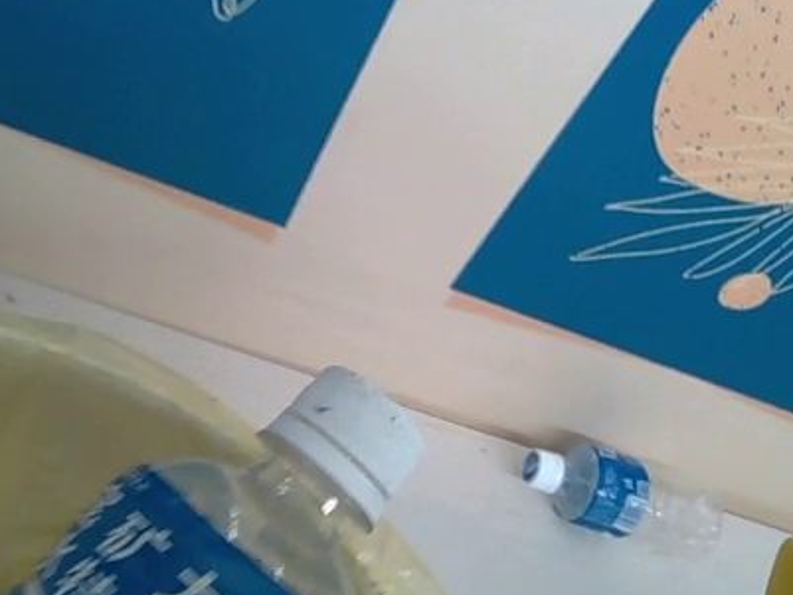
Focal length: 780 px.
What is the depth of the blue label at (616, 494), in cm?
58.5
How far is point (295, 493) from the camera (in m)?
0.174
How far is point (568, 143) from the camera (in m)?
0.467
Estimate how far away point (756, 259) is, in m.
0.522
